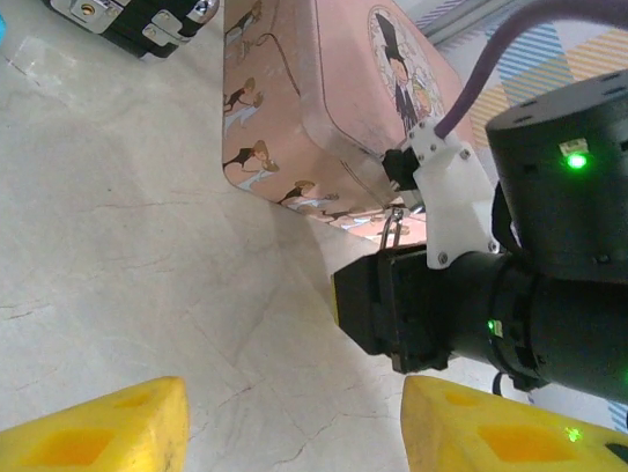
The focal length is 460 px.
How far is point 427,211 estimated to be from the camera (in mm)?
240

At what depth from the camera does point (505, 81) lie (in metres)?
0.699

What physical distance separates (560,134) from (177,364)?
0.192 meters

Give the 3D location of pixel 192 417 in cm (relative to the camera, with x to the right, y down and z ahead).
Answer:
(-6.0, 9.0, 22.3)

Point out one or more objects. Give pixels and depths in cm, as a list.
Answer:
- pink tin [309,78]: 25.3 cm

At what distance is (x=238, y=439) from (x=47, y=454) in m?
0.191

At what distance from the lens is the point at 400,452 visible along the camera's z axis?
352 mm

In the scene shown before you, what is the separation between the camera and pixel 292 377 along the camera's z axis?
0.285 m

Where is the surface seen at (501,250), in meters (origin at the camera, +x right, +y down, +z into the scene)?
(0.101, 0.008, 0.249)

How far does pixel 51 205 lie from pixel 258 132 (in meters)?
0.124

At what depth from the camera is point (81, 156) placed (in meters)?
0.214

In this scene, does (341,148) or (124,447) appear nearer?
(124,447)

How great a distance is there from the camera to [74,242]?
0.658 feet

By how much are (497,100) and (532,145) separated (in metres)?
0.619

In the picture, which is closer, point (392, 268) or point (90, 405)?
point (90, 405)

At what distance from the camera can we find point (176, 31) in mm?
232

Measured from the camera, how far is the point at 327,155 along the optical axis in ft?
0.854

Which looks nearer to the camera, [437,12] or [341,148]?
[341,148]
